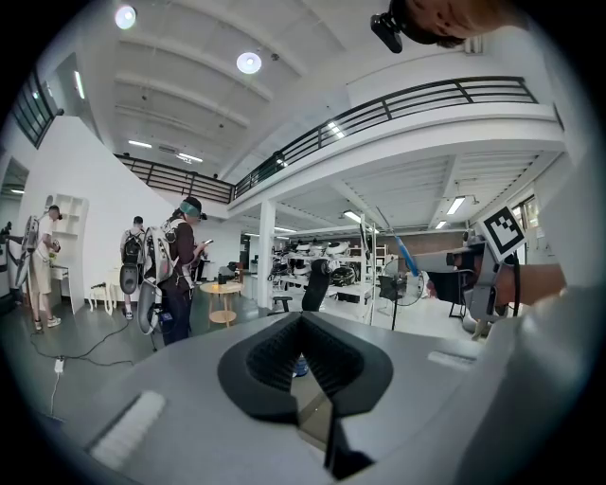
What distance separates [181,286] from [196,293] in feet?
11.229

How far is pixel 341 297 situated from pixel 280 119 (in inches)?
194.37

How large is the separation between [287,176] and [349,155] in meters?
1.227

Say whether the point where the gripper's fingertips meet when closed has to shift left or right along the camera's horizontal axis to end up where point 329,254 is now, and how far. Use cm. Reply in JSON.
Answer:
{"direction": "right", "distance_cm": 37.1}

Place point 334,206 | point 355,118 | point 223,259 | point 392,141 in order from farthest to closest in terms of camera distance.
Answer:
1. point 223,259
2. point 334,206
3. point 355,118
4. point 392,141

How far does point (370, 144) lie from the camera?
1571mm

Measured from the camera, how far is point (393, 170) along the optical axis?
6.956 feet

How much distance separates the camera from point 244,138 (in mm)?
4767

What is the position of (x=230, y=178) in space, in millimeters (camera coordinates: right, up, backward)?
(-4442, 3840, -7716)

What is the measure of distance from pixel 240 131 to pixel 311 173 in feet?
16.598

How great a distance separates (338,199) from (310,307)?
289.2 centimetres

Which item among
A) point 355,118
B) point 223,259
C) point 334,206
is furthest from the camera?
point 223,259

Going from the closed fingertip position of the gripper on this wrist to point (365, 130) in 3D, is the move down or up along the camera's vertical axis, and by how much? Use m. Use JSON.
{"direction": "up", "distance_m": 1.543}

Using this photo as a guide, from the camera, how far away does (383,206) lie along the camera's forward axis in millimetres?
3813

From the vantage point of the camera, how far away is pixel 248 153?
15.814 ft

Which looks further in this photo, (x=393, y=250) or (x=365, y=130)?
(x=393, y=250)

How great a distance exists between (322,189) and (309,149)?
37.89 inches

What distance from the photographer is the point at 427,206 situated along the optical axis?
10.882ft

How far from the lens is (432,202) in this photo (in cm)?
303.1

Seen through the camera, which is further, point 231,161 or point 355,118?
point 231,161

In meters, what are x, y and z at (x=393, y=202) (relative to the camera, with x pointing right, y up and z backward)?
(2.399, 1.059, -3.395)

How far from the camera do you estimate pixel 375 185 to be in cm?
267.3

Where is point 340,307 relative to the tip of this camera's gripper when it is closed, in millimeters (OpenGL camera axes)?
(580, -1006, -2033)

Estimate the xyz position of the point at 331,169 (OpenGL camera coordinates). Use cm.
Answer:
(41.4, 107.2, -195.3)

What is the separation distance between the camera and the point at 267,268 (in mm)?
2914

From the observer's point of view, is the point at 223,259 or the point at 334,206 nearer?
the point at 334,206

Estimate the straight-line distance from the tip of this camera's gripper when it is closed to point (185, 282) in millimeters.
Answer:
1356
